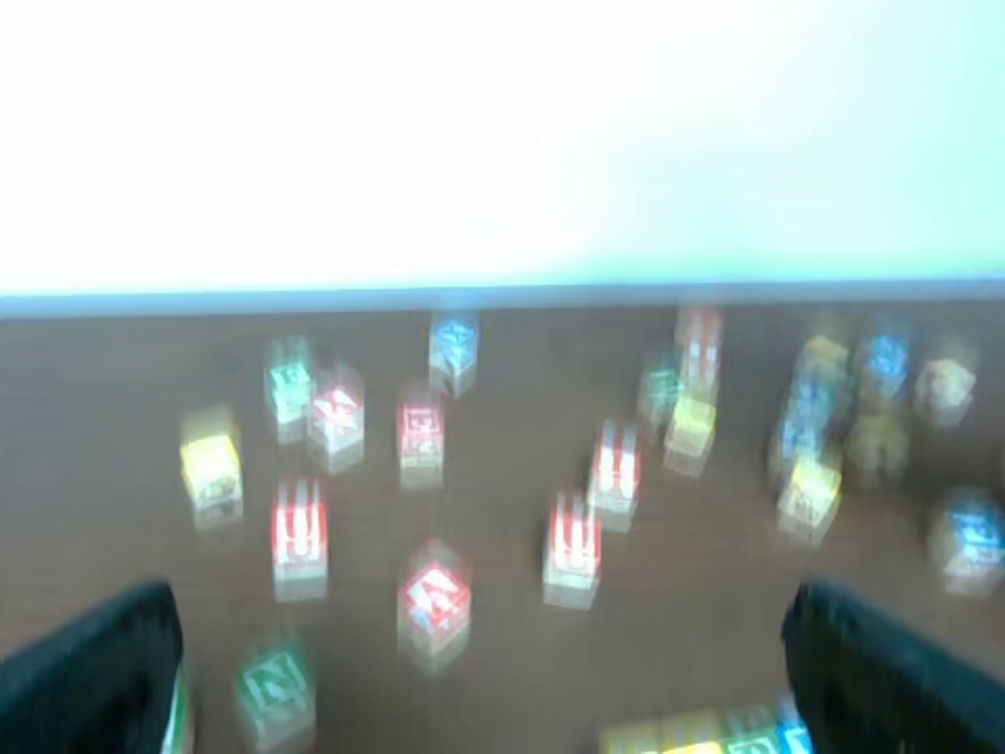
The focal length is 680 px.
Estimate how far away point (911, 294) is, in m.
0.786
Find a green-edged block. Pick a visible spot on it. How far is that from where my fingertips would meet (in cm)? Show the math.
Where the fingertips would meet: pixel (471, 619), depth ≈ 9.5 cm
Green-edged block: pixel (275, 688), depth ≈ 31.6 cm
Forward = object depth − fingertip depth = 31.6 − 9.5 = 22.1 cm
Right of the fingertips ≈ -9.4 cm
Down from the fingertips ≈ 11.1 cm
Distance = √(forward² + right² + down²) = √(22.1² + (-9.4)² + 11.1²) = 26.5 cm
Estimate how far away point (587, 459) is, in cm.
50.3
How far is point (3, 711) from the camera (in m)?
0.063
